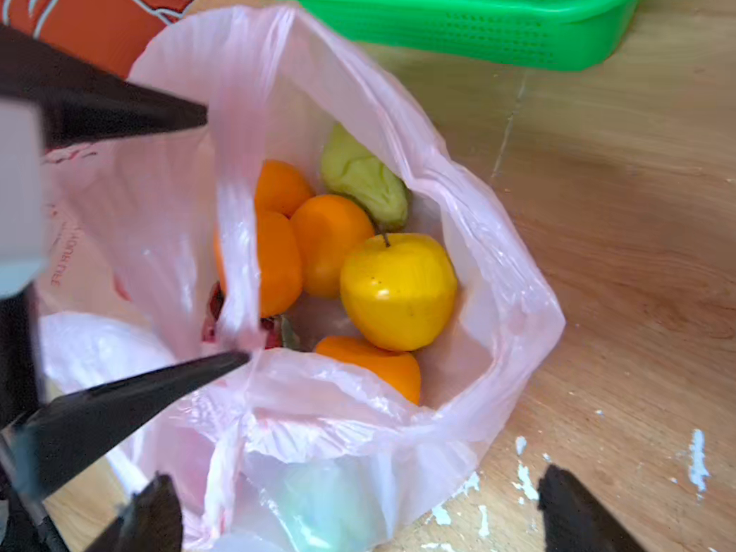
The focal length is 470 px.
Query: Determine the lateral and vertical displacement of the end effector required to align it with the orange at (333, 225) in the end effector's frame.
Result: 0.017m to the left, 0.071m down.
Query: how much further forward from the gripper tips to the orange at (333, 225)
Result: 0.252m.
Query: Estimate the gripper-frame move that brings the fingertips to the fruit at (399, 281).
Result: 0.026m to the right, 0.074m down, 0.186m forward.
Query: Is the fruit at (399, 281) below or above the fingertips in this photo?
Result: Above.
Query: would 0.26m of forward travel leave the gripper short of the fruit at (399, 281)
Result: No.
